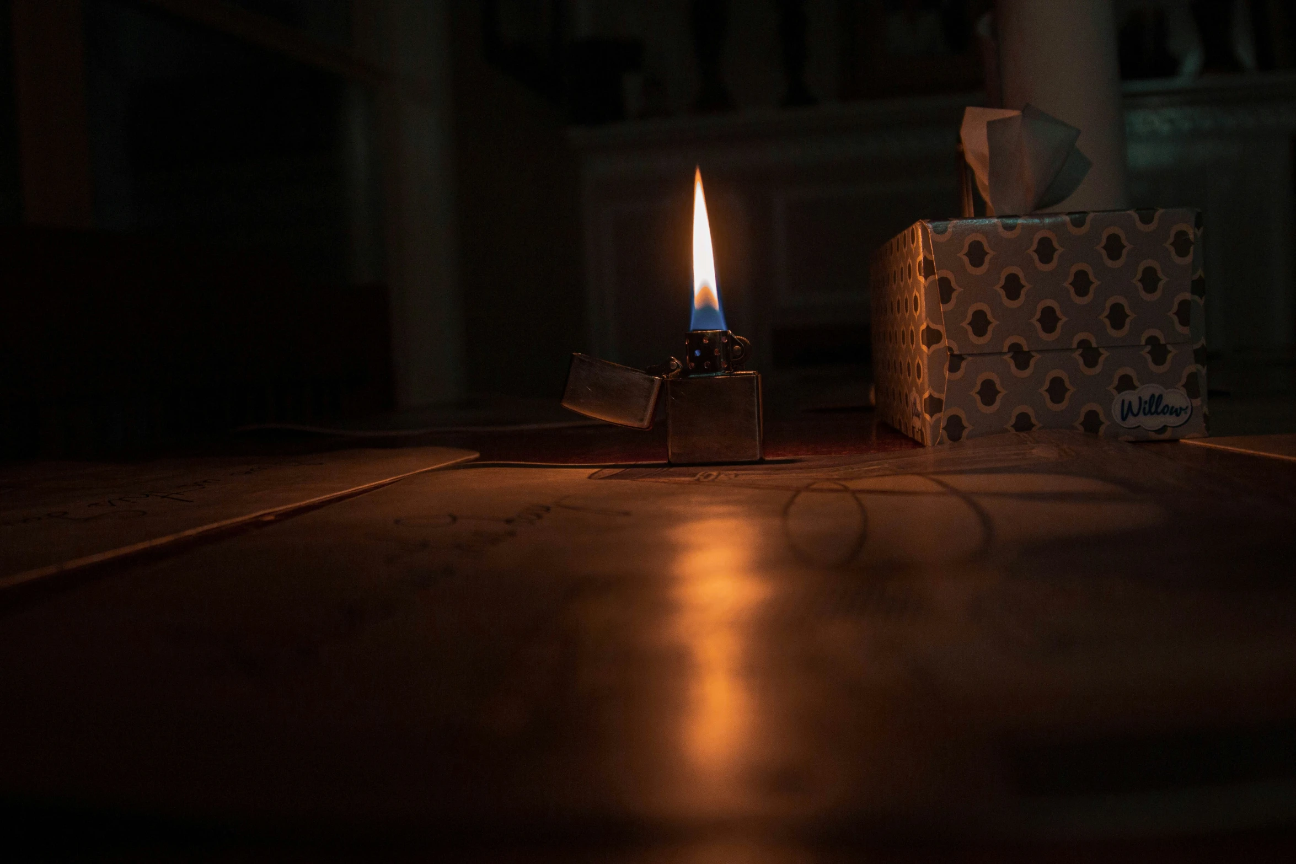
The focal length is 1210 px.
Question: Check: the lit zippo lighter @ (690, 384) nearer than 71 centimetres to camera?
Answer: Yes.

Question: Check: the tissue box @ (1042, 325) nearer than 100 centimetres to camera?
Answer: Yes.

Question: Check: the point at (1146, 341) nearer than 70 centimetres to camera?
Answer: Yes.

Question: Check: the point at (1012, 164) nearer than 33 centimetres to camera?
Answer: No.

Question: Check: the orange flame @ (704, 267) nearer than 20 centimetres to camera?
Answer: No.

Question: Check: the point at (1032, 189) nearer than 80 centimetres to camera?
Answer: Yes.

